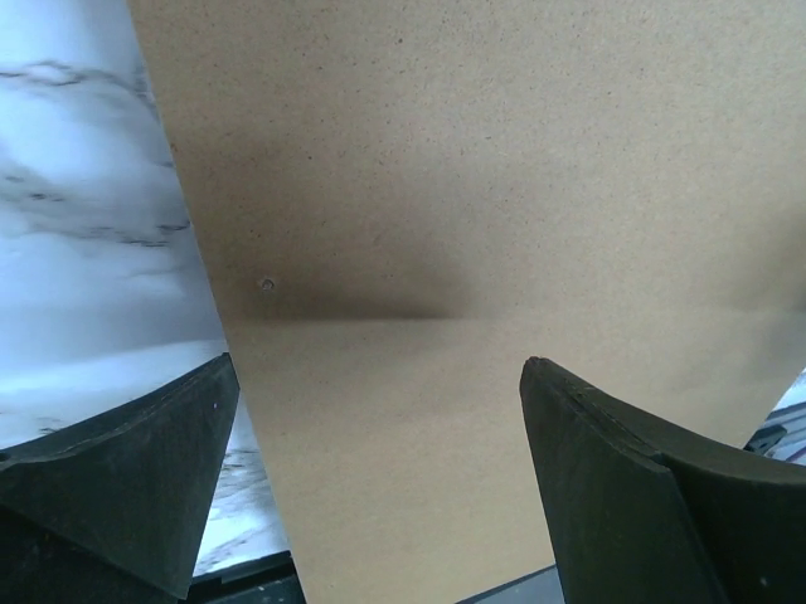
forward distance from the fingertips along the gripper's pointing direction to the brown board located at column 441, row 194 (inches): 1
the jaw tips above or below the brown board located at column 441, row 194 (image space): below
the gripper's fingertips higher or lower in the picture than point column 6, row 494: higher
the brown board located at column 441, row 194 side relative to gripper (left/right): right
